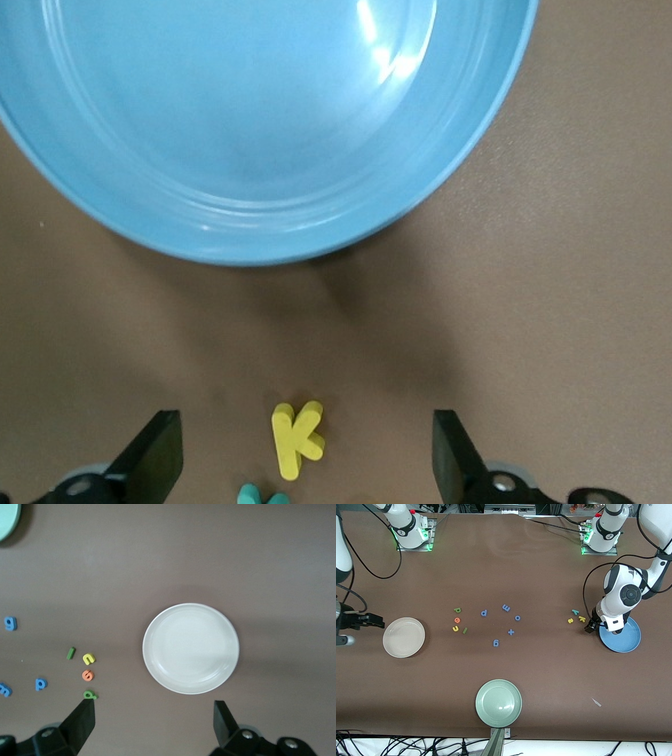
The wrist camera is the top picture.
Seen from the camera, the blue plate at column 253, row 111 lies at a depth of 7 in.
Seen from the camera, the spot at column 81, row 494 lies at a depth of 4 in.
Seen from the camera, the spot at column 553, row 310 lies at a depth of 7 in.
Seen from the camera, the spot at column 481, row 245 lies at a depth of 7 in.
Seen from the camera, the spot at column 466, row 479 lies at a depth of 4 in.
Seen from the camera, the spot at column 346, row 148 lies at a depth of 7 in.
